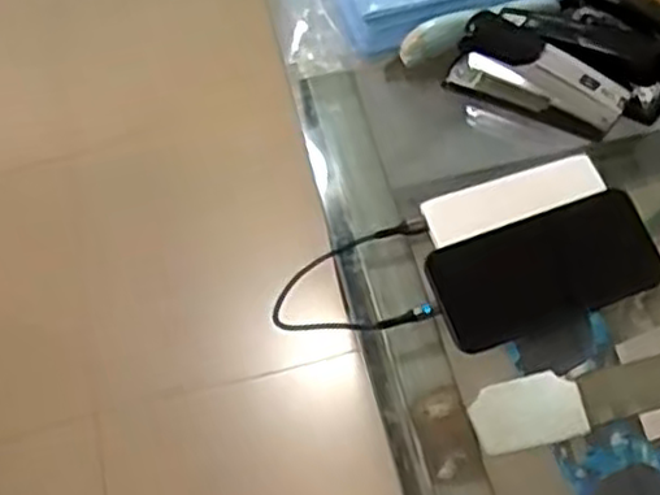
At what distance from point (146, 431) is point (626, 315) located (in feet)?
2.955

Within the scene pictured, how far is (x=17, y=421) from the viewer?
5.380 ft

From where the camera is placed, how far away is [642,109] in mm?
693

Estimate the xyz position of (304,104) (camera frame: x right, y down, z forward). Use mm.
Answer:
(-22, -127, 779)

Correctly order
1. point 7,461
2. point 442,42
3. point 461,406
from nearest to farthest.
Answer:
point 461,406 < point 442,42 < point 7,461

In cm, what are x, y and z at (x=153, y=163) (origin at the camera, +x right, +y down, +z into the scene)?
(-38.1, -18.3, 191.2)

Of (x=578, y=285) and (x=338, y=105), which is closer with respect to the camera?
(x=578, y=285)

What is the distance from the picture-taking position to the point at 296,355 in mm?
1582

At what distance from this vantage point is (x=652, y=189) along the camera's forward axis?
1.508 meters

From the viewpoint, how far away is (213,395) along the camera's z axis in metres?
1.653

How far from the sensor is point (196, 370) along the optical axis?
1.646m

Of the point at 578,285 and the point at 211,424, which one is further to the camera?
the point at 211,424

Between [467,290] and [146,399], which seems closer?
[467,290]

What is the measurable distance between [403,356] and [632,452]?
33.76 inches

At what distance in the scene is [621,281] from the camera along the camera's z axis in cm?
60.3

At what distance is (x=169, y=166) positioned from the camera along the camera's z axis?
1860 millimetres

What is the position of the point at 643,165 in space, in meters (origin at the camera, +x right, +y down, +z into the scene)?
(0.555, -0.145, 1.520)

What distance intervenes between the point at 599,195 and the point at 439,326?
0.501 ft

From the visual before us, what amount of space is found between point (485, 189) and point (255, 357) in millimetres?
1030

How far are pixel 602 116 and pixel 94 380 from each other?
4.058 feet

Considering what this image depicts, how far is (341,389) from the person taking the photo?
160.3 cm

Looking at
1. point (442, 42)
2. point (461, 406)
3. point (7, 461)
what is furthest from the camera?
point (7, 461)

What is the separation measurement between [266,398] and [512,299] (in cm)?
107.7
